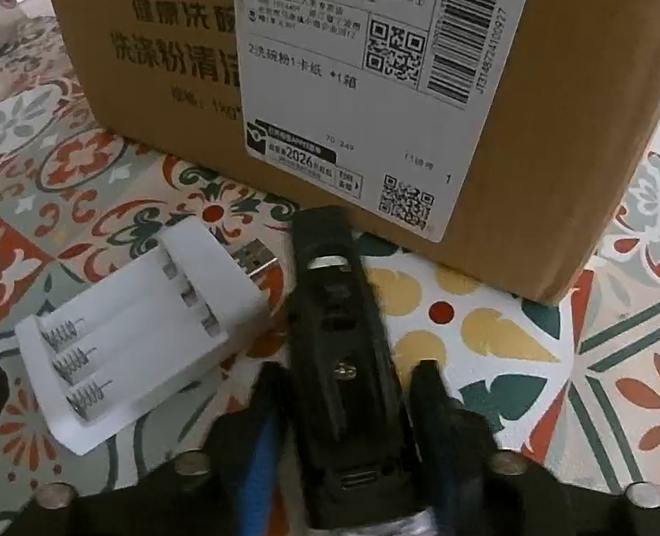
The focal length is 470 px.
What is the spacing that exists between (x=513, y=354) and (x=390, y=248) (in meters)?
0.055

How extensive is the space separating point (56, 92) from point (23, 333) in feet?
0.674

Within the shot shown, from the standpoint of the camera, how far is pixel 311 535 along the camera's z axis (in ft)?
0.319

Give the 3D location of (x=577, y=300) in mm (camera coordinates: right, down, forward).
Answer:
(84, 11, 144)

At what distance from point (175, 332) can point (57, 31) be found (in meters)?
0.374

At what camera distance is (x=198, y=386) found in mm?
132

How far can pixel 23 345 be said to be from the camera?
0.123m

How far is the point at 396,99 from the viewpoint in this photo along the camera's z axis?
0.112 metres

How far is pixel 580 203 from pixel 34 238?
0.203m

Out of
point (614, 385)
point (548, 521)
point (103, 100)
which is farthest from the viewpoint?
point (103, 100)

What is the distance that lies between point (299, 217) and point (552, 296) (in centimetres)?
8.4

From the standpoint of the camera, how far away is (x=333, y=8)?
10.0 cm

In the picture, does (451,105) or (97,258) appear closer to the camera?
(451,105)

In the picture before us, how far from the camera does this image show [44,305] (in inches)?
5.96

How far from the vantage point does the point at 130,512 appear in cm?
7.1

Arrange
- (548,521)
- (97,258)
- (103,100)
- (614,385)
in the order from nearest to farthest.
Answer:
(548,521)
(614,385)
(97,258)
(103,100)

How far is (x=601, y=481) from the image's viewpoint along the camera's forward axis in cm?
10.6

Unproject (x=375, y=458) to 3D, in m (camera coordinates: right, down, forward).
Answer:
(0.010, 0.041, 0.094)

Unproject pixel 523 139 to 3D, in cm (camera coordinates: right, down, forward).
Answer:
(4.5, -3.0, 10.0)

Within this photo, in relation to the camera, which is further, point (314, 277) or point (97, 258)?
point (97, 258)

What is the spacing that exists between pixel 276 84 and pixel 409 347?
88mm

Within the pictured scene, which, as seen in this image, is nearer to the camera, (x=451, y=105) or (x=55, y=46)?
(x=451, y=105)

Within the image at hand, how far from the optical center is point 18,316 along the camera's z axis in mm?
149
